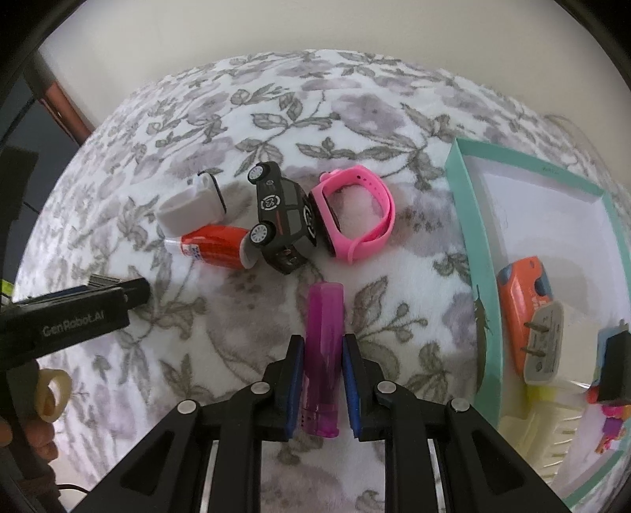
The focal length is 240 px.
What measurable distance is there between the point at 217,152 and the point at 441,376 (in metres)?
0.25

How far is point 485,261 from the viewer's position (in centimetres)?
10.7

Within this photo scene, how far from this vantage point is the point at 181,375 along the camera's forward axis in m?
0.13

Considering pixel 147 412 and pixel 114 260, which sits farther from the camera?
pixel 114 260

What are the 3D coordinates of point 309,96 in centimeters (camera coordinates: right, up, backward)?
(-1.1, 19.0, -20.3)

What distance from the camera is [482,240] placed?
0.11m

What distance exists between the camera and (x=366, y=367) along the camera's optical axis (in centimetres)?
9.5

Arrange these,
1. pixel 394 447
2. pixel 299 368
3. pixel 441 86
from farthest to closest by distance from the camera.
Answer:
1. pixel 441 86
2. pixel 299 368
3. pixel 394 447

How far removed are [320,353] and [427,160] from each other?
0.523ft

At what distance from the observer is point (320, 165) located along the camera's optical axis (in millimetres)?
167

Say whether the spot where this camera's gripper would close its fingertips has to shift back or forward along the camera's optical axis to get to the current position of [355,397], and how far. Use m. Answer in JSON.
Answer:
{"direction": "back", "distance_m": 0.052}

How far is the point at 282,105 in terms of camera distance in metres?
0.20

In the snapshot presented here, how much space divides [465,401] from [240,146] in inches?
9.27

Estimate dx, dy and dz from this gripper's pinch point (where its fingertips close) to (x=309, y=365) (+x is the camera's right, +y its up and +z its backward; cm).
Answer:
(-0.6, -0.5, 1.8)

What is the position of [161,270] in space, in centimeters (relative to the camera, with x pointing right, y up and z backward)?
(-11.9, 0.6, -15.5)

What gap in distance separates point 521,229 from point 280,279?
0.584ft

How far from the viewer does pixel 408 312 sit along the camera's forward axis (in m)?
0.13

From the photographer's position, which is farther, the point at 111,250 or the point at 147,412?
the point at 111,250

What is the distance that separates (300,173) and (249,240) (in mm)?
78

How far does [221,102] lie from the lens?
0.23 metres

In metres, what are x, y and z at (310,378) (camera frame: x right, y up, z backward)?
(-0.004, -0.048, -0.109)

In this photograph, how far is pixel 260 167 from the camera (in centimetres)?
13.1

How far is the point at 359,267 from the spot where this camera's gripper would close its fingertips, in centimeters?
4.9

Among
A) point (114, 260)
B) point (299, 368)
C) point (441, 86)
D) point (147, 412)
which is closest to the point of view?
point (299, 368)

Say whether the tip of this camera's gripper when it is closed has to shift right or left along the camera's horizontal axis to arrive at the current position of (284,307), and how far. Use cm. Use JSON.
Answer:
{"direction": "left", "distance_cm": 2.2}

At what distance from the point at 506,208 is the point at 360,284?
131 millimetres
